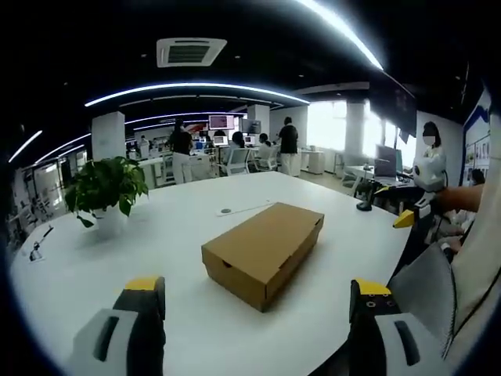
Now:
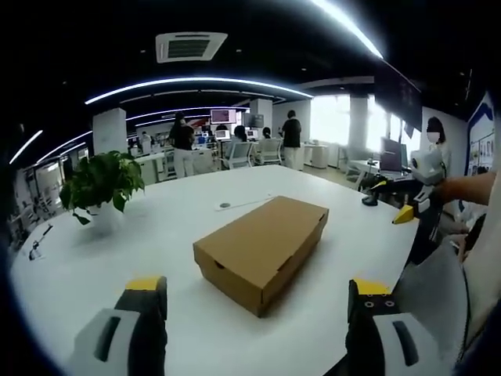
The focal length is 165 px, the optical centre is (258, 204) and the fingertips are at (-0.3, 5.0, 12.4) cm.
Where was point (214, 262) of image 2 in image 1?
[222, 262]
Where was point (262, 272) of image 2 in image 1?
[265, 269]
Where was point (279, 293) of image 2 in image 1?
[279, 291]
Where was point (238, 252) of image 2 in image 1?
[243, 252]
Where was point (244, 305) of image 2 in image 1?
[248, 302]
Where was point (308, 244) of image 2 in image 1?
[305, 246]
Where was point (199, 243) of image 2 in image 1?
[207, 245]
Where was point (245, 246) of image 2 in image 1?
[249, 247]
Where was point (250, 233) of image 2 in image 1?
[254, 236]
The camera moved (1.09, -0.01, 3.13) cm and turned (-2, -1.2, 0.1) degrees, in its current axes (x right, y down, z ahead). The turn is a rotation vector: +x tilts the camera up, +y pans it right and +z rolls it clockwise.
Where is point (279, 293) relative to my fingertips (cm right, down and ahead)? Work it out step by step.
Same point in image 1: (279, 291)
Lens distortion: too large to triangulate
Depth ≈ 27.4 cm
Right of the camera ≈ 3.8 cm
Down from the camera ≈ 16.5 cm
From the fingertips = (right, down, depth) - fingertips = (3.8, 16.5, 27.4) - (-0.3, 5.0, 12.4) = (4.1, 11.5, 15.0) cm
If I closed now, would that point be between the fingertips? no
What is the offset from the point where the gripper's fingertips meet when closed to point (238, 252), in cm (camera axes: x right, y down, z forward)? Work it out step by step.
Same point in image 1: (243, 252)
Lens distortion: small
Without the rotation = (243, 252) rotated by (2, 1.2, -0.1) degrees = (247, 246)
Parallax in x = 247 - 238 = 9 px, too small to triangulate
Depth ≈ 25.9 cm
Right of the camera ≈ -3.3 cm
Down from the camera ≈ 7.8 cm
From the fingertips = (right, down, depth) - fingertips = (-3.3, 7.8, 25.9) - (-0.3, 5.0, 12.4) = (-3.0, 2.8, 13.5) cm
If I closed now, would that point be between the fingertips? no
